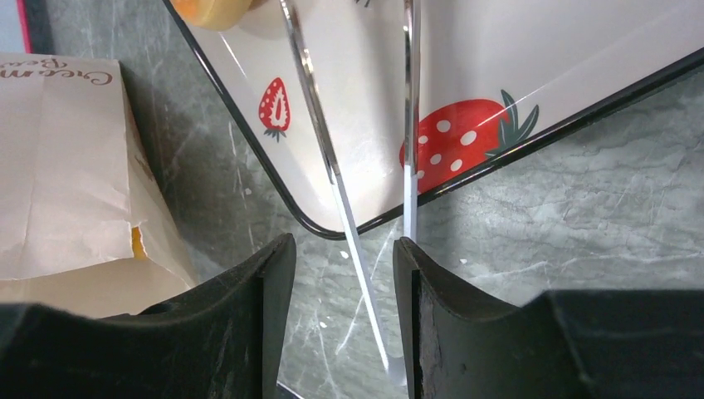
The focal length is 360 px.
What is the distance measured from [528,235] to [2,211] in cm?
33.1

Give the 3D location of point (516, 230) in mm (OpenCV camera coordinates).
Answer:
(86, 18, 194)

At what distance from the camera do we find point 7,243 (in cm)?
23.0

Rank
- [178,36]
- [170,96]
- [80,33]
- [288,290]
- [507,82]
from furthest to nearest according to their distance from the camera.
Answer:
[80,33] > [170,96] > [178,36] > [507,82] > [288,290]

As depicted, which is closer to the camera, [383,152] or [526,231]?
[526,231]

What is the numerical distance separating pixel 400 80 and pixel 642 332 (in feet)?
0.60

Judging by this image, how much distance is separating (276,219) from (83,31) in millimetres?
326

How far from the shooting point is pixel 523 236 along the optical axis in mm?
193

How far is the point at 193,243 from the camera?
0.44 metres

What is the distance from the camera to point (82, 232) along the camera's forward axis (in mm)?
241

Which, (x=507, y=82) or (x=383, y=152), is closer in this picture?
(x=507, y=82)

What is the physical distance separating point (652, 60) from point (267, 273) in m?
0.16

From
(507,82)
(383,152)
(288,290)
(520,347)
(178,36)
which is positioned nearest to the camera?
(520,347)

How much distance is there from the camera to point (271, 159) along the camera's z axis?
0.895ft

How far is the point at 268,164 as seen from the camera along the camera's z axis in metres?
0.27

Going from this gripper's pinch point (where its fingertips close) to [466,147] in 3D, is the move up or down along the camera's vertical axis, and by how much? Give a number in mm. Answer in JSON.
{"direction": "up", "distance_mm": 45}

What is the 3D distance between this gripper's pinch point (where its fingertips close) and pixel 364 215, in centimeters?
9.9

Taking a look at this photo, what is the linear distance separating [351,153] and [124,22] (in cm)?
28.5

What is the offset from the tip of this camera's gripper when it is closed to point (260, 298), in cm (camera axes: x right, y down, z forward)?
(-2.1, 0.8, -5.3)

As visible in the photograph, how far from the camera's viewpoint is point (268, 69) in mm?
253

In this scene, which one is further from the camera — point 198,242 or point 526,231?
point 198,242

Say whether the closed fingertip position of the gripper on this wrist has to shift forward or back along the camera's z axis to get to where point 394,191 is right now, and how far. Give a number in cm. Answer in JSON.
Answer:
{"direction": "forward", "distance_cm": 7.8}

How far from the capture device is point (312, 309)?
1.113 ft

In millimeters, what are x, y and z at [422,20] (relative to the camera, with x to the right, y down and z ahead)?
(32, -89, 180)

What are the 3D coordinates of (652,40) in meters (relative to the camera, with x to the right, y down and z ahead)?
(0.109, -0.058, 0.132)

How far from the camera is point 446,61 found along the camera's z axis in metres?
0.18

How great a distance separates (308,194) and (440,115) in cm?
11.9
